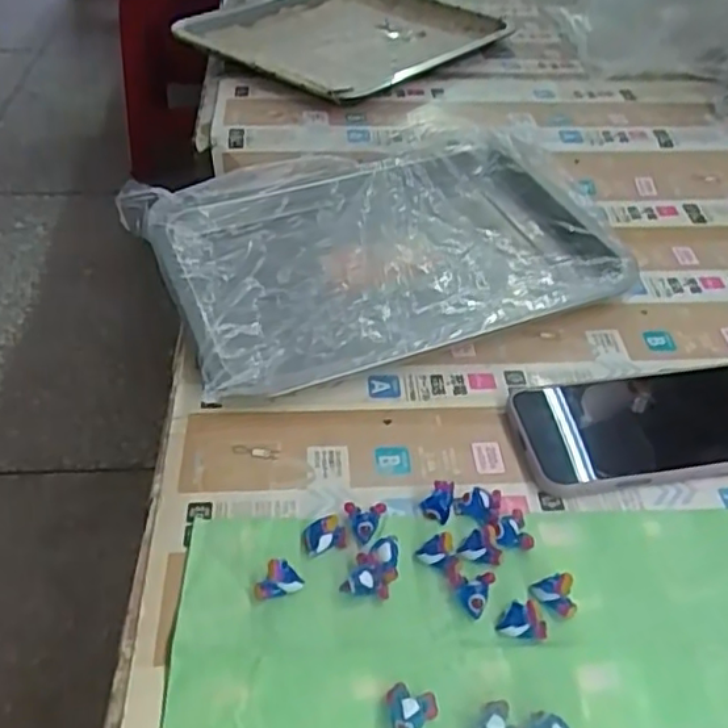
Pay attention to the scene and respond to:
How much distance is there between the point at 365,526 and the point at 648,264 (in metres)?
0.326

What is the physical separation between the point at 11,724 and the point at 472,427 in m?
0.902

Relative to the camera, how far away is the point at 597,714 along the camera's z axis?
12.94 inches

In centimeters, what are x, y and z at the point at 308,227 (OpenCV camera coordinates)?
(-4.3, -10.4, 57.7)

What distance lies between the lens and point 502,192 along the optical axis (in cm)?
59.9

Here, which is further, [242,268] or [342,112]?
[342,112]

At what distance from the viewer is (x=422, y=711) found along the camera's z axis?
1.032ft

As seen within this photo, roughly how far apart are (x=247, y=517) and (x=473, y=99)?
0.519 m

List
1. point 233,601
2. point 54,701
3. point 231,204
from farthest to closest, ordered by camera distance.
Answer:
point 54,701 > point 231,204 > point 233,601

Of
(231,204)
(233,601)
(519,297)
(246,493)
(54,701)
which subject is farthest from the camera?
(54,701)

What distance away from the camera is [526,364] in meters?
0.494

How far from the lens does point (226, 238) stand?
1.844 feet

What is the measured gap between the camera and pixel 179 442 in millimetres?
435

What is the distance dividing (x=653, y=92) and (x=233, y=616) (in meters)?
0.669

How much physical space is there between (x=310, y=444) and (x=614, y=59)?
56.8 cm

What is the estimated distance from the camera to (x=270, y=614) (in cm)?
35.8

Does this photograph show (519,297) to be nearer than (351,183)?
Yes

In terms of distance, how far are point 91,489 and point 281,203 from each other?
3.059 ft

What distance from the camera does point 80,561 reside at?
4.070ft

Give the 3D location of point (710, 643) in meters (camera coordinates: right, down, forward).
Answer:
(0.163, 0.132, 0.356)

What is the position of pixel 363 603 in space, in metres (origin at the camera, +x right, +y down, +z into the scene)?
(0.000, 0.115, 0.362)

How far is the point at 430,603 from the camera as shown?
363mm
